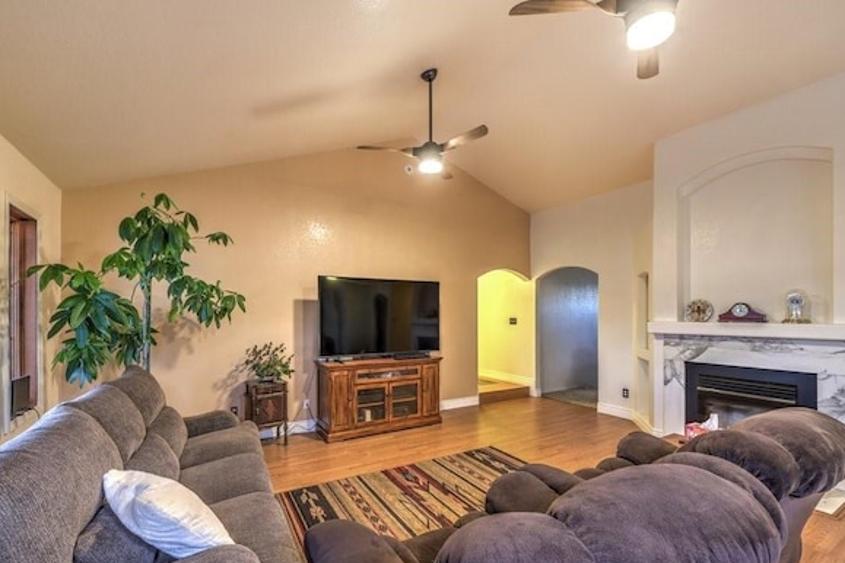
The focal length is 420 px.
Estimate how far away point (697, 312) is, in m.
4.020
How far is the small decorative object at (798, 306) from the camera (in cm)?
343.0
